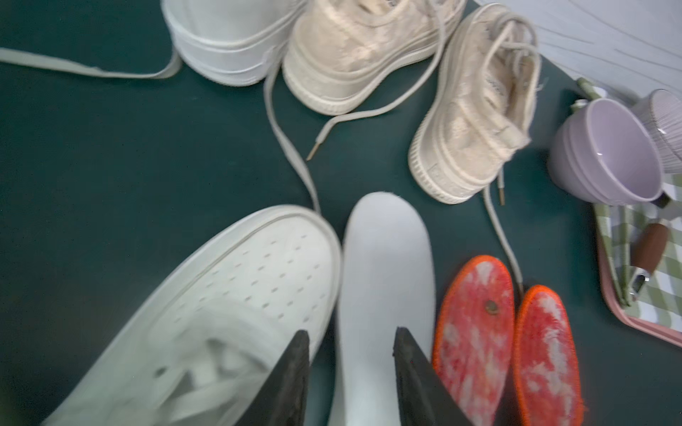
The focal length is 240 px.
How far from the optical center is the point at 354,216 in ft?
0.651

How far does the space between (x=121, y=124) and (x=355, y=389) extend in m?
0.248

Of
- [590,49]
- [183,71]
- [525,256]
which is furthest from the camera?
[590,49]

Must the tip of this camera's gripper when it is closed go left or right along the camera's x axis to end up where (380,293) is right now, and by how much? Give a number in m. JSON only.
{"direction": "right", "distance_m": 0.022}

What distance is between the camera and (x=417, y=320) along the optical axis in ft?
0.617

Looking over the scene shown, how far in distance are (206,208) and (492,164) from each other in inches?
9.31

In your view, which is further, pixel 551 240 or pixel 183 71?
pixel 551 240

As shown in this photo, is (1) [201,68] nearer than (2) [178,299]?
No

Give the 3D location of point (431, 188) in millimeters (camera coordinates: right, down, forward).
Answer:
(84, -19, 236)

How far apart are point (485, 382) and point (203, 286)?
0.749 ft

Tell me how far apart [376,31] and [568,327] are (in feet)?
1.067

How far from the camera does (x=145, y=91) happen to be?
0.193 meters

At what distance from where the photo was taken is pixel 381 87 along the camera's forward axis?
0.267 m

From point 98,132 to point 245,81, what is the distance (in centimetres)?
11.2

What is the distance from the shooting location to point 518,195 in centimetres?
29.0

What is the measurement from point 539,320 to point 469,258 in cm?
9.1

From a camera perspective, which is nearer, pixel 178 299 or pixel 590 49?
pixel 178 299

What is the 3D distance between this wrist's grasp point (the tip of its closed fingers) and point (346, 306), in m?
0.081

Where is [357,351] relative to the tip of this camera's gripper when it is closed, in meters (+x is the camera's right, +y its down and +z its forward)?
(0.003, 0.042, 0.072)

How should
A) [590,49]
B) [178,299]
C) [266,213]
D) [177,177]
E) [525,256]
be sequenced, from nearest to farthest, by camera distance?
1. [178,299]
2. [266,213]
3. [177,177]
4. [525,256]
5. [590,49]

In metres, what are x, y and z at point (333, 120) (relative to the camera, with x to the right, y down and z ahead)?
(-0.013, -0.081, 0.234)

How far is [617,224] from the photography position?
0.300 metres

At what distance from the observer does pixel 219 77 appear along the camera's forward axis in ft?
0.650

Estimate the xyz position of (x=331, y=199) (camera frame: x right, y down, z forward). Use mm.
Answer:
(-13, -8, 216)

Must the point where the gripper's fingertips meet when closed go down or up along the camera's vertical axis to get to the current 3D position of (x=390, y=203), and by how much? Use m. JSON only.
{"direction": "up", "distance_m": 0.056}

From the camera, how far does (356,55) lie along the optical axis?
0.611 feet

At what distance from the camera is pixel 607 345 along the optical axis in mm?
270
